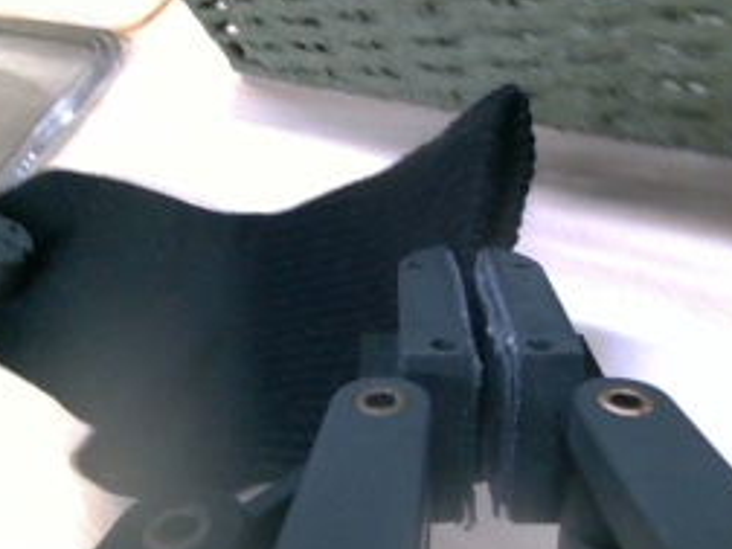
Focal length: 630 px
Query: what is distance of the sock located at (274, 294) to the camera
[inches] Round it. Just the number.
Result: 8
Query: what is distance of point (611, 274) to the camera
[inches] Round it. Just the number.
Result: 6
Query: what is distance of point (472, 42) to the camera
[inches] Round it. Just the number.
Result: 7
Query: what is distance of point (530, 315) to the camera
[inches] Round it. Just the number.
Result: 3
